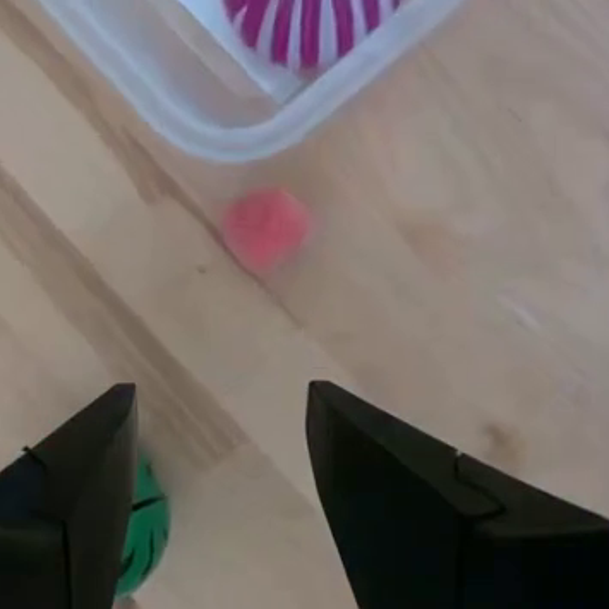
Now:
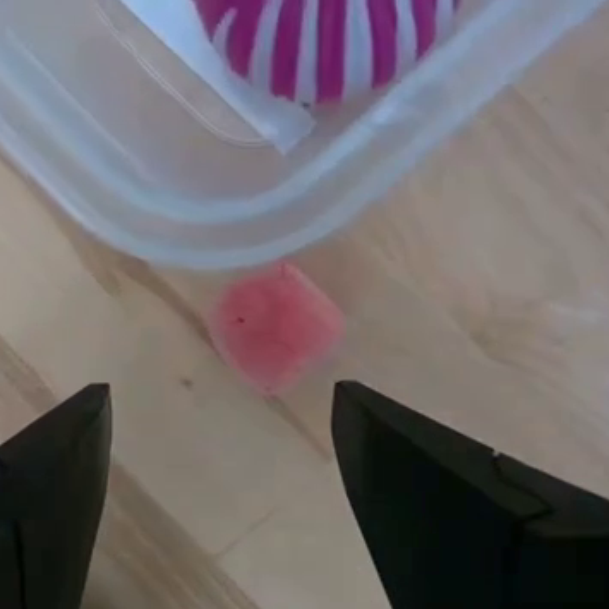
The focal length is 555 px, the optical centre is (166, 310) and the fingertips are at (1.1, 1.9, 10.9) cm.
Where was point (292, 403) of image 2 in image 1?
[276, 286]
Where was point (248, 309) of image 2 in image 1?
[249, 213]
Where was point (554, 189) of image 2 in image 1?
[462, 131]
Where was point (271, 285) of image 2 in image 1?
[265, 198]
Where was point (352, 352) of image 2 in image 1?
[319, 244]
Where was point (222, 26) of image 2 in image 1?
[239, 16]
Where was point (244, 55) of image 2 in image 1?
[254, 35]
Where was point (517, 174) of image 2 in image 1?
[436, 117]
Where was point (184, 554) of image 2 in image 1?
[198, 402]
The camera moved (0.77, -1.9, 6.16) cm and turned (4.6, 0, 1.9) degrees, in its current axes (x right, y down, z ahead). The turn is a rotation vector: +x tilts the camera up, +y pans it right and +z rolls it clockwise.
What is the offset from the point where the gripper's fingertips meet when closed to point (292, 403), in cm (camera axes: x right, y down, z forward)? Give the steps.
In image 1: (276, 286)
Lens distortion: small
Without the rotation = (276, 286) rotated by (-4.6, 0, -1.9) degrees = (276, 327)
Parallax in y = 327 − 403 = -76 px
Pixels from centre = 327 − 310 = 17 px
Depth = (focal length × move down − pixels from centre × move ahead) ÷ parallax = (555 × (-1.9) − 17 × 6.16) ÷ (-76) = (-1054.5 − 104.72) ÷ (-76) = -1159.22 ÷ (-76) = 15.3 cm
Right of the camera = (x − centre x) × depth ÷ focal length = (292 − 166) × 15.3 ÷ 555 = 3.5 cm
Down from the camera = (y − centre y) × depth ÷ focal length = (403 − 310) × 15.3 ÷ 555 = 2.6 cm
From the fingertips = (right, down, depth) − fingertips = (3.5, 2.6, 15.3) − (1.1, 1.9, 10.9) = (2.4, 0.7, 4.4) cm
Between the fingers? no
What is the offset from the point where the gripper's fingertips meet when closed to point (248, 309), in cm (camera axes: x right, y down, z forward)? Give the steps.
In image 1: (249, 213)
Lens distortion: small
Without the rotation = (249, 213) rotated by (-4.6, 0, -1.9) degrees = (246, 256)
Parallax in y = 256 − 309 = -53 px
Pixels from centre = 256 − 310 = -54 px
Depth = (focal length × move down − pixels from centre × move ahead) ÷ parallax = (555 × (-1.9) − (-54) × 6.16) ÷ (-53) = (-1054.5 − (-332.64)) ÷ (-53) = -721.86 ÷ (-53) = 13.6 cm
Right of the camera = (x − centre x) × depth ÷ focal length = (248 − 166) × 13.6 ÷ 555 = 2.0 cm
Down from the camera = (y − centre y) × depth ÷ focal length = (309 − 310) × 13.6 ÷ 555 = 0.0 cm
From the fingertips = (right, down, depth) − fingertips = (2.0, 0.0, 13.6) − (1.1, 1.9, 10.9) = (0.9, -1.9, 2.7) cm
Between the fingers? no
